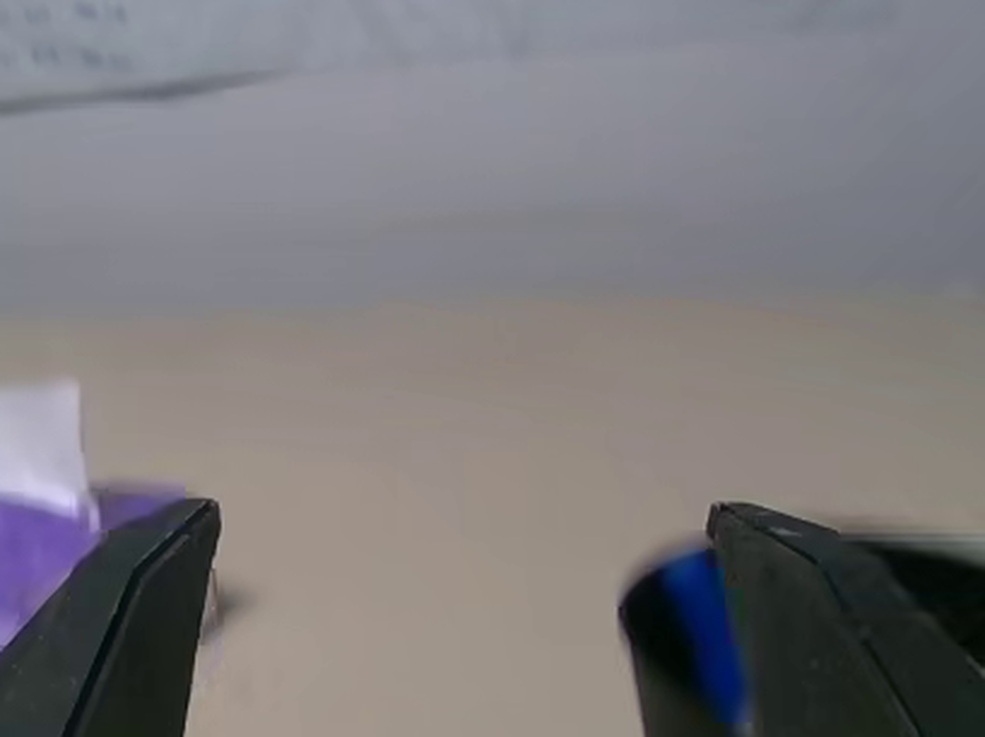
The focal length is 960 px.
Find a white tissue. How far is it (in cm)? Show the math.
Pixel: (6, 441)
Edges: (3, 386), (3, 497)
Size in pixels = 497 - 386 = 111 px
Actual size: about 4.7 cm
Depth = focal length * actual size / size in pixels = 960 * 4.7 / 111 = 40.6 cm
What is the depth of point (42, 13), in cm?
139.7
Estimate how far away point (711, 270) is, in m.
1.386
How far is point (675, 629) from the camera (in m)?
0.198
